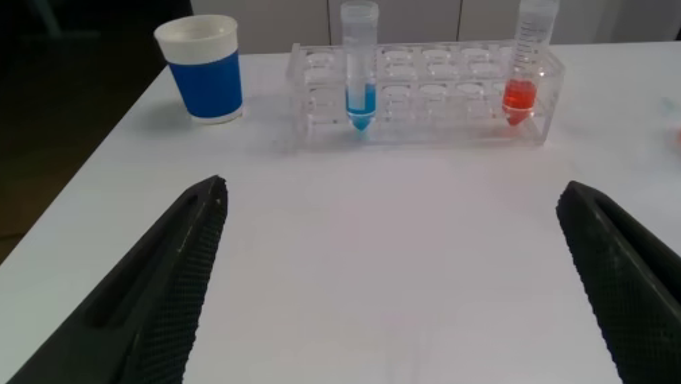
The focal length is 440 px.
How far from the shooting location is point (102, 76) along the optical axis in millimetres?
2483

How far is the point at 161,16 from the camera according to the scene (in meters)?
3.23

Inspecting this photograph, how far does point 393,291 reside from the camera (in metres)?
0.28

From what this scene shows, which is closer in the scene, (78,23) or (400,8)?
(400,8)

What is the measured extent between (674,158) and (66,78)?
111.69 inches

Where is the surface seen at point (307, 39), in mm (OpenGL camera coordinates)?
(-101, 471, -1372)

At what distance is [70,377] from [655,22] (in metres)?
1.54

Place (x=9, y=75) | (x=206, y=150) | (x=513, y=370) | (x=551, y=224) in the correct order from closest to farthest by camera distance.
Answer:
(x=513, y=370), (x=551, y=224), (x=206, y=150), (x=9, y=75)

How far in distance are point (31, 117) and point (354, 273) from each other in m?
2.42

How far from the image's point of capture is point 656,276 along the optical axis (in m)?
0.08

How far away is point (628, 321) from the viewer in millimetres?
83

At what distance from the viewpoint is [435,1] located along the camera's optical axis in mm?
1309

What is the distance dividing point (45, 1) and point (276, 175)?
3.49 metres

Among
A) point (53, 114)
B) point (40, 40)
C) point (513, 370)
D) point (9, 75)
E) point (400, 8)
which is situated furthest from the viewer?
point (40, 40)

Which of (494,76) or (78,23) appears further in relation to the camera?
(78,23)

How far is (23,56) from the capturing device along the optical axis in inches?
108.00

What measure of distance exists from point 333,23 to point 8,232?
1.30 meters

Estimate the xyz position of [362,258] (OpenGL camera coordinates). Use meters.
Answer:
(0.016, -0.047, -0.307)

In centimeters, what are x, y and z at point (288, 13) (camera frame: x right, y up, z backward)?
(-14.9, 52.0, -128.8)

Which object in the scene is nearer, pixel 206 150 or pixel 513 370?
pixel 513 370

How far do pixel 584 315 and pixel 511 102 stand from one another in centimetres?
21.0

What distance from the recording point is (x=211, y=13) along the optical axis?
1171 mm

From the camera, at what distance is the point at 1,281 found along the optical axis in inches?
12.09
